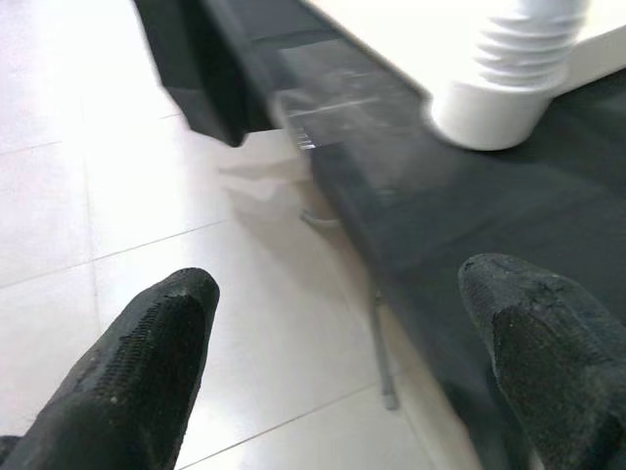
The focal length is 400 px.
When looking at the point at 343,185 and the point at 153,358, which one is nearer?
the point at 153,358

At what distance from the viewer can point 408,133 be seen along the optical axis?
0.27m

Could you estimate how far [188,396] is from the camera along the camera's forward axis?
7.5 centimetres

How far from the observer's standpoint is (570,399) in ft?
0.21

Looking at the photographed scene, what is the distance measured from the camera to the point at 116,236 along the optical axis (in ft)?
3.41

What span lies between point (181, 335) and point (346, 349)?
889 mm

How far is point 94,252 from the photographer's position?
1.02m

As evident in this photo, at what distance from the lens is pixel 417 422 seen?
0.86 metres

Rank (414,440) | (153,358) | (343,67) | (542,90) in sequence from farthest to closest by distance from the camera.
(414,440) → (343,67) → (542,90) → (153,358)

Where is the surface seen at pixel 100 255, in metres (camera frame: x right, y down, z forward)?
(-0.558, 0.062, 1.012)

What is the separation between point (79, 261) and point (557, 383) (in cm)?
113.8

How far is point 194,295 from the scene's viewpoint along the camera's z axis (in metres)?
0.09

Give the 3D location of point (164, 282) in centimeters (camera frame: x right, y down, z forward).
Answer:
(-3.4, 1.1, 8.8)

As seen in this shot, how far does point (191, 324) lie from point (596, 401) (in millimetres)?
72

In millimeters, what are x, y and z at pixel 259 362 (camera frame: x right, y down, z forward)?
(-131, 300, 900)

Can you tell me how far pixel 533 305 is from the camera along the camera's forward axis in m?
0.07

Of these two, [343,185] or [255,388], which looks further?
[255,388]

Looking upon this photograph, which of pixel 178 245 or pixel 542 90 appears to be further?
pixel 178 245

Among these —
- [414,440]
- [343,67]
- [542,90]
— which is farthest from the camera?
[414,440]

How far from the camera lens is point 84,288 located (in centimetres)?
96.9

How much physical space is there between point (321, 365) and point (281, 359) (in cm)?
9.3

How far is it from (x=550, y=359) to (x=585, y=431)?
1.2 cm

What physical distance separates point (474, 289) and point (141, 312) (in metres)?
0.07
